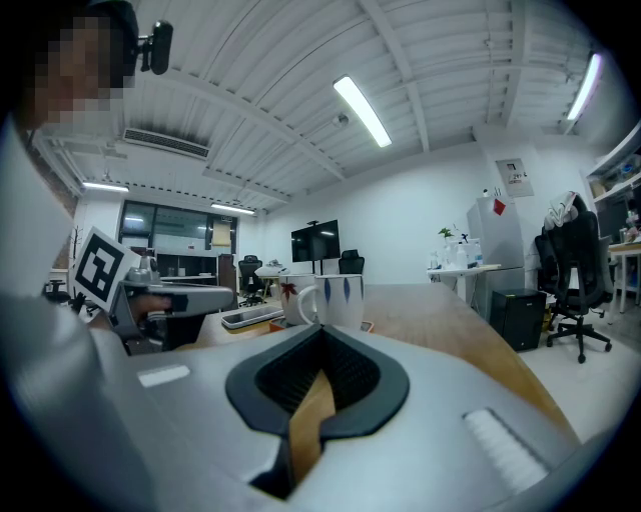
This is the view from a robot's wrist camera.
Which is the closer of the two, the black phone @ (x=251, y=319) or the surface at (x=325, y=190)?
the black phone @ (x=251, y=319)
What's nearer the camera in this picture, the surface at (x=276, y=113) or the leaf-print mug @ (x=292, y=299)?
the leaf-print mug @ (x=292, y=299)
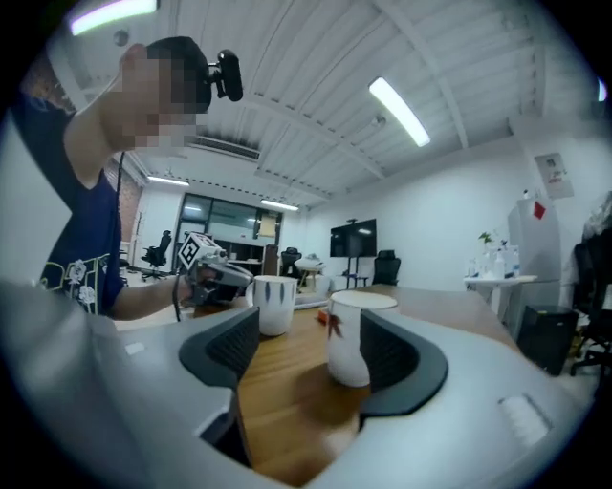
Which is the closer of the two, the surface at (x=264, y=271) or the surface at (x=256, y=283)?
the surface at (x=256, y=283)
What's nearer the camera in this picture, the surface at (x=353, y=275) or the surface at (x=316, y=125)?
the surface at (x=316, y=125)
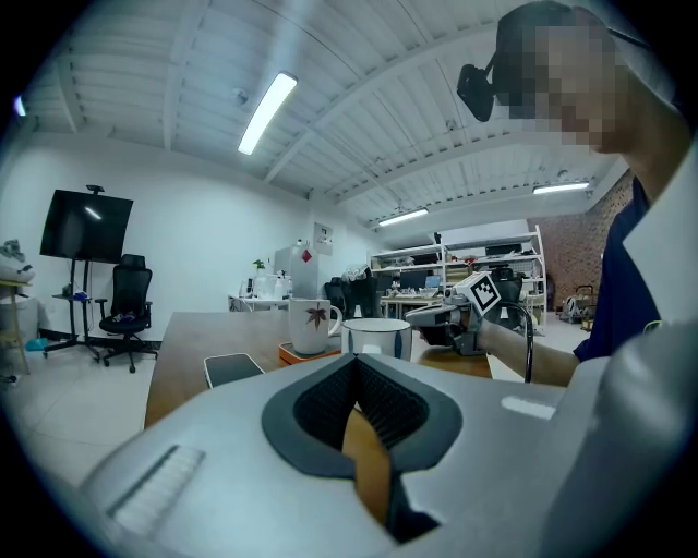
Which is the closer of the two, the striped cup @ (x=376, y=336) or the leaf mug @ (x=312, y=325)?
the striped cup
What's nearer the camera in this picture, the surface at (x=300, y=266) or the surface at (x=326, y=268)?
the surface at (x=300, y=266)
